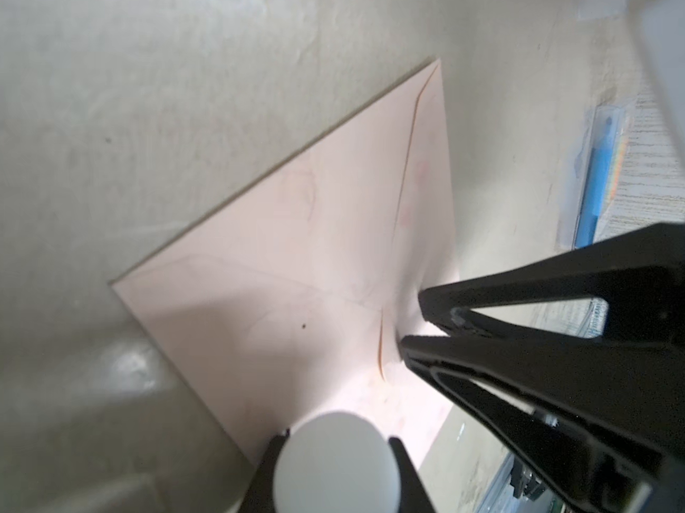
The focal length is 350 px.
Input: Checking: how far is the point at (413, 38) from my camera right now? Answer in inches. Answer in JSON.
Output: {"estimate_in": 4.1}
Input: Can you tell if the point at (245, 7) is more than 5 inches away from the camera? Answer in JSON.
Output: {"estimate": false}
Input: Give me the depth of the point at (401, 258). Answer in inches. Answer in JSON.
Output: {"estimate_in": 4.9}
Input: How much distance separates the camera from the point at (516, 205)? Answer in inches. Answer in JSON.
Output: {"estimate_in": 8.2}
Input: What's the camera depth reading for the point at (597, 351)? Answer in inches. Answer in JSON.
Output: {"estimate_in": 3.4}
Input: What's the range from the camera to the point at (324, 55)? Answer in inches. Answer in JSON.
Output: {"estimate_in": 3.2}
